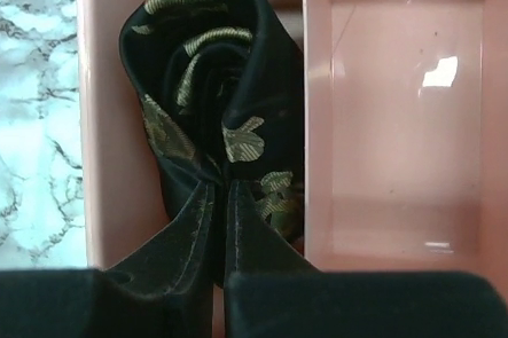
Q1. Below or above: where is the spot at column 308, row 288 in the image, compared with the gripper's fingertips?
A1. Below.

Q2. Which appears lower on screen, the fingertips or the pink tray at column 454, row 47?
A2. The fingertips.

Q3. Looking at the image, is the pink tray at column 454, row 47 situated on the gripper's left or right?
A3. Right.

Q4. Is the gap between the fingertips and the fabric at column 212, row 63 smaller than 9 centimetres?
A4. Yes.

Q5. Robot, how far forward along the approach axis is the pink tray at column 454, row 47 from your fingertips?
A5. 58 millimetres.

